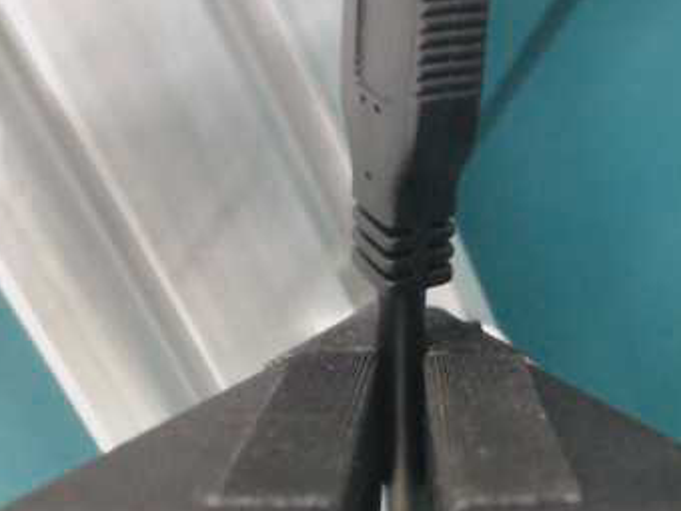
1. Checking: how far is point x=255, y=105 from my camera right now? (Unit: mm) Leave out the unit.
189
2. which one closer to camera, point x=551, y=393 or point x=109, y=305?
point x=551, y=393
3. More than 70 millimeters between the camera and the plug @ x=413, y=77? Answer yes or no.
yes
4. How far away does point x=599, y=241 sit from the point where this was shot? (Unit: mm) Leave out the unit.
230
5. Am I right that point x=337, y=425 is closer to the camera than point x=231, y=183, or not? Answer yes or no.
yes
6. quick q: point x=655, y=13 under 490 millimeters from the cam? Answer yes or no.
yes
